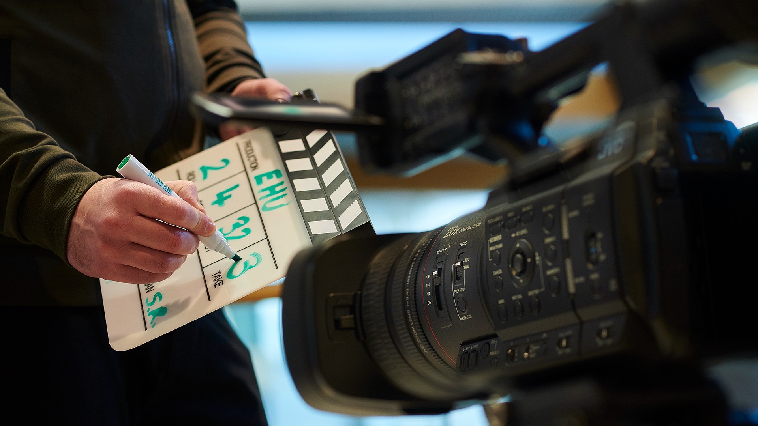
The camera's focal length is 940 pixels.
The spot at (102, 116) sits 0.881 meters from the camera.
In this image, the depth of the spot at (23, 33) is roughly 0.863 meters.
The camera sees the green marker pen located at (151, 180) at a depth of 0.766 meters.
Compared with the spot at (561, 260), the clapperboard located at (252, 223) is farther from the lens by 0.232 meters.
